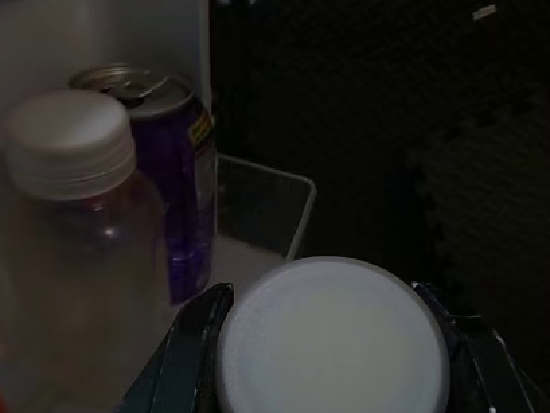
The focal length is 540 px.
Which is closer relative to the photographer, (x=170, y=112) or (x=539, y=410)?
(x=539, y=410)

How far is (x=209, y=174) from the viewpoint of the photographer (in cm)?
28.8

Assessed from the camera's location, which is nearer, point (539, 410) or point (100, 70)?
point (539, 410)

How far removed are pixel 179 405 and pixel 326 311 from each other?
0.096 feet

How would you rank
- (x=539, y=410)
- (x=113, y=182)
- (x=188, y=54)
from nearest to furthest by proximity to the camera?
(x=539, y=410) → (x=113, y=182) → (x=188, y=54)

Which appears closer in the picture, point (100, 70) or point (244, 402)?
point (244, 402)

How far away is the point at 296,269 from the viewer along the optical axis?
96 mm

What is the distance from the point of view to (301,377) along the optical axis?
3.04 inches

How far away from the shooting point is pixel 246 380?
0.254 feet

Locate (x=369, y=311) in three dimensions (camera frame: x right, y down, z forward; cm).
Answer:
(1.6, 1.8, 8.9)

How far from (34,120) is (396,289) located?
162 mm

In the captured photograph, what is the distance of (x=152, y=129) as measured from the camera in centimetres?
25.5

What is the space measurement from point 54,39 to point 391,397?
246mm

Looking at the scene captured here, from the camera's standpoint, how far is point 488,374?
7.3 centimetres

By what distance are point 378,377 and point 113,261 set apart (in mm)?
173

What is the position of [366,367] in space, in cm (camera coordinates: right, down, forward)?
(1.4, 2.4, 7.9)

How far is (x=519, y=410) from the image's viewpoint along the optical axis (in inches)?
2.69

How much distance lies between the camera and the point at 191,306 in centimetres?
9.7

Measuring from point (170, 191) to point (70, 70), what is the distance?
0.080 metres

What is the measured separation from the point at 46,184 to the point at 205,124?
0.097m

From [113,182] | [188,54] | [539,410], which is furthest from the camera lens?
[188,54]

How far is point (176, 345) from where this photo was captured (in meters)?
0.083

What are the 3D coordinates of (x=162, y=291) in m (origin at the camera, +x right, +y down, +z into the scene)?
(-0.059, 0.044, 0.278)
